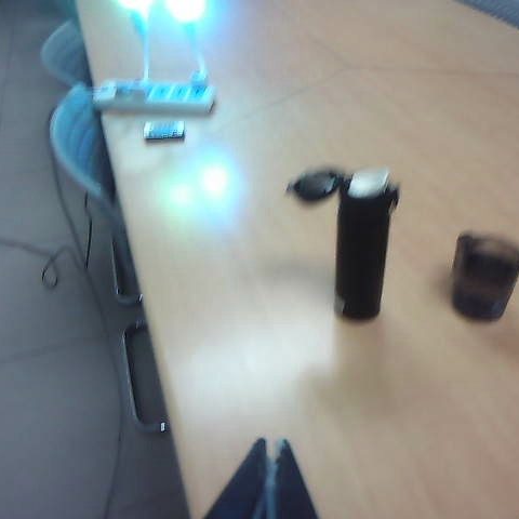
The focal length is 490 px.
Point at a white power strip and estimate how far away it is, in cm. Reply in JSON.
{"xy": [172, 97], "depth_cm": 116.8}
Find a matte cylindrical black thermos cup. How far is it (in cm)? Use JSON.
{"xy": [369, 199], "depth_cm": 53.5}
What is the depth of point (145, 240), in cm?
80.1
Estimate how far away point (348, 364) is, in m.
0.609
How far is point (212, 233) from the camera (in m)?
0.820
